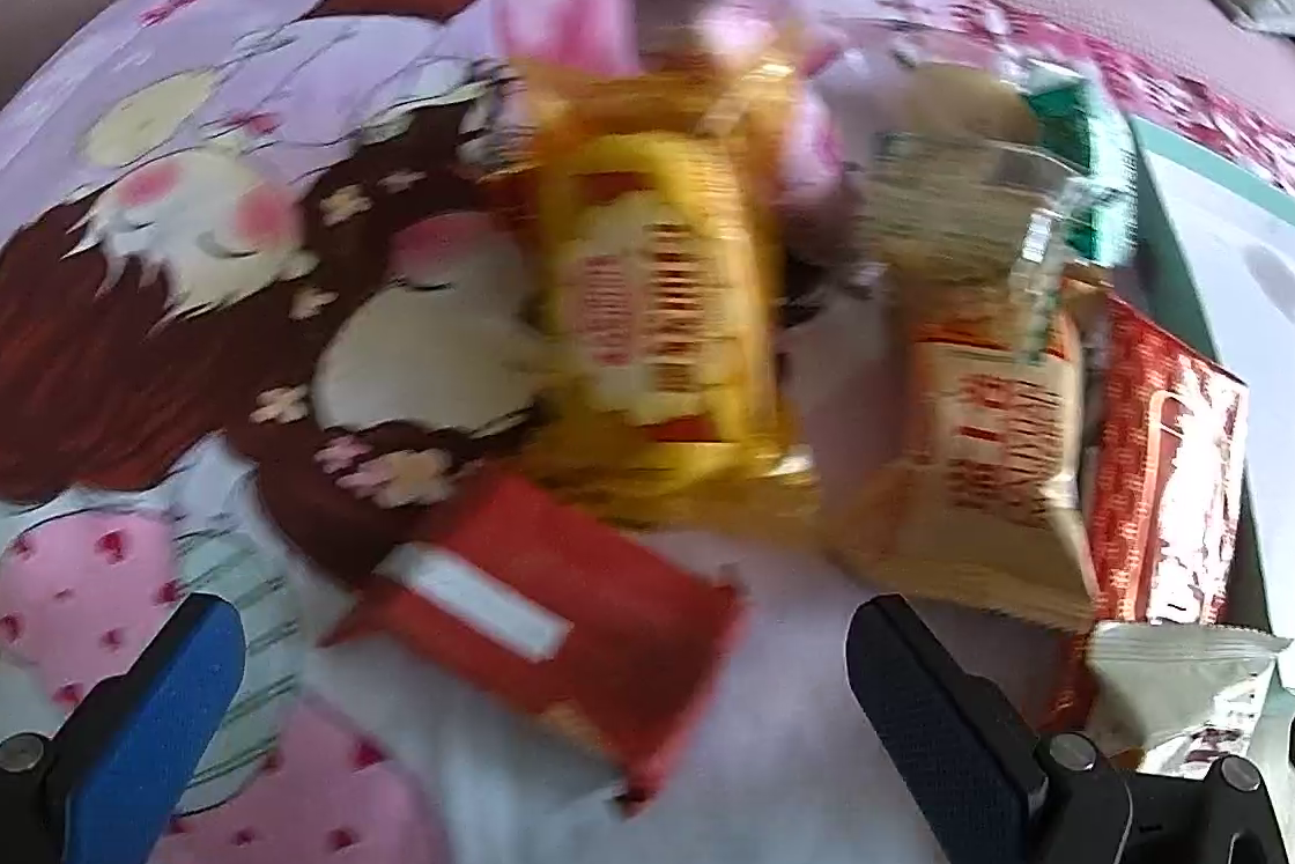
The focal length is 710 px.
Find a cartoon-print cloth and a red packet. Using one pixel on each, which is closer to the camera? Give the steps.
Cartoon-print cloth: at (201, 325), depth ~ 19.6 cm
Red packet: at (542, 606), depth ~ 12.9 cm
Compare the depths: 12.9 < 19.6
Answer: red packet
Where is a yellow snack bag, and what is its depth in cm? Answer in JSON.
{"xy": [671, 429], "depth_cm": 13.0}
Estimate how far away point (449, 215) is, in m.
0.22
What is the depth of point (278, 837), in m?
0.12
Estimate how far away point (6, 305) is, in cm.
19.8
